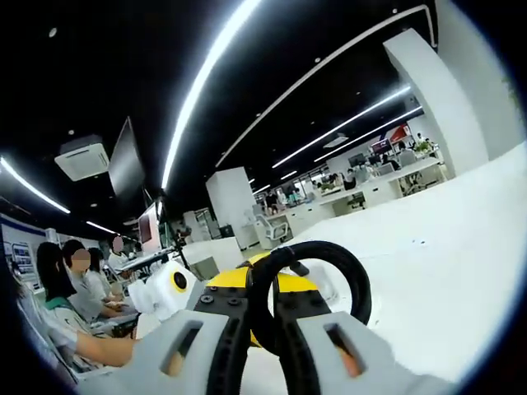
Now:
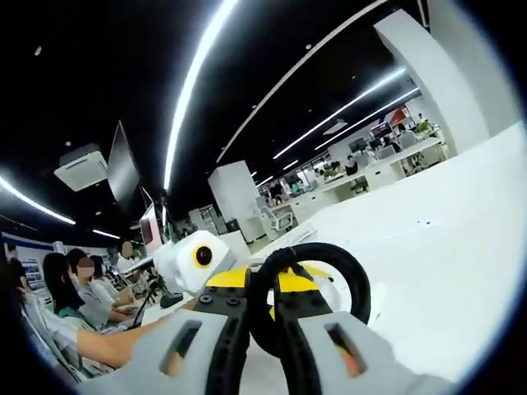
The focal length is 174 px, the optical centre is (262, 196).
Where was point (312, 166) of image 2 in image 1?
[310, 178]
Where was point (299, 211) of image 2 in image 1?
[294, 222]
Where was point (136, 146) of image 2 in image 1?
[141, 143]
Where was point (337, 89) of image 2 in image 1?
[341, 103]
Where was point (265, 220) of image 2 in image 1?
[260, 229]
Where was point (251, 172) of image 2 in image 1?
[249, 179]
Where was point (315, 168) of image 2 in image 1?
[313, 180]
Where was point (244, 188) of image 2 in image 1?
[241, 194]
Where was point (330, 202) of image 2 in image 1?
[326, 215]
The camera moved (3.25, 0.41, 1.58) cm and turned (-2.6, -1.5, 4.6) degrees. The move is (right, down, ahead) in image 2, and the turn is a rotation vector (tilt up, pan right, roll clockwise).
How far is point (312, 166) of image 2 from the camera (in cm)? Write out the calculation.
In image 1: (310, 178)
Lens distortion: small
With the camera's turn undone = (310, 178) rotated by (2.6, 1.5, -4.6) degrees = (313, 166)
Disparity in x = 313 - 312 = 1 px, too small to triangulate
Estimated depth: about 497.2 cm
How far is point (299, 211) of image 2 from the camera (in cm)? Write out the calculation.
In image 1: (294, 222)
Lens distortion: small
With the camera's turn undone = (294, 222) rotated by (2.6, 1.5, -4.6) degrees = (300, 211)
Disparity in x = 300 - 299 = 1 px, too small to triangulate
Estimated depth: about 309.9 cm
